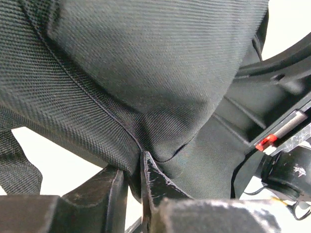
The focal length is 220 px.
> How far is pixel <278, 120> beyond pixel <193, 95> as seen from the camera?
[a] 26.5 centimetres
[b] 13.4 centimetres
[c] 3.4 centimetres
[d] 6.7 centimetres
d
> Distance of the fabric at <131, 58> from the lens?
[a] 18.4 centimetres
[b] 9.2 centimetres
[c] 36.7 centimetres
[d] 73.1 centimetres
b
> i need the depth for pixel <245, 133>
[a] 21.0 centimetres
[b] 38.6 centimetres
a
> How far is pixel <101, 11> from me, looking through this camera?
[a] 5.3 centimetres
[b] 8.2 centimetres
b
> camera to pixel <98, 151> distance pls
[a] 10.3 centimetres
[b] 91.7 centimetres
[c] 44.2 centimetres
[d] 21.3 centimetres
a
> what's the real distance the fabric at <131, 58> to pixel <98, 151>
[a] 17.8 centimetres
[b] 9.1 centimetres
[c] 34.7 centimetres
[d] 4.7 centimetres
d
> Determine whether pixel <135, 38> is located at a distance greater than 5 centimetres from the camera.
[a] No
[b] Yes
b
